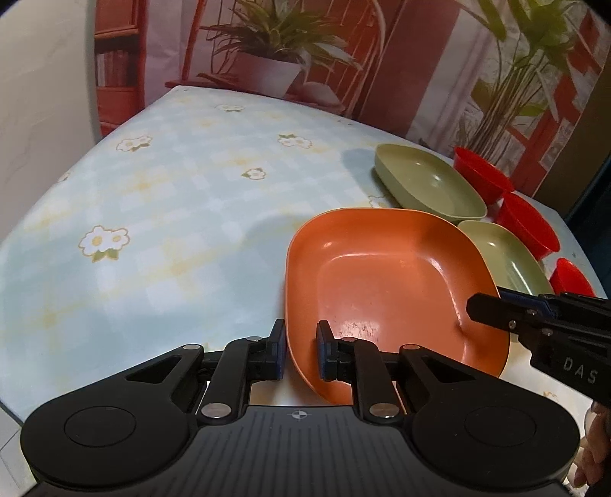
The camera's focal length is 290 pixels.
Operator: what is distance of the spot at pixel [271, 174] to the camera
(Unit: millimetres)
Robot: The spot at pixel [271, 174] sits 297 mm from the camera.
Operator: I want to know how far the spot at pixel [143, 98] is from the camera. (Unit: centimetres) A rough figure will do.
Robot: The camera is separated from the spot at pixel [143, 98] by 58 cm.
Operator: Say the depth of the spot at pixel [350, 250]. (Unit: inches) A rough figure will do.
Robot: The spot at pixel [350, 250] lies at roughly 9 in from the camera.
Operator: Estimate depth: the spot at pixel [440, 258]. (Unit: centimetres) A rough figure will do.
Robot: The spot at pixel [440, 258] lies at roughly 22 cm from the camera.
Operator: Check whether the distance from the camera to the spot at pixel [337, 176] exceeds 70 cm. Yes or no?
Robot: No.
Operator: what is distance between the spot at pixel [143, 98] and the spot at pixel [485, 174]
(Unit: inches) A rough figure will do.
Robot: From the spot at pixel [143, 98] to the spot at pixel [485, 174] it is 32 in.
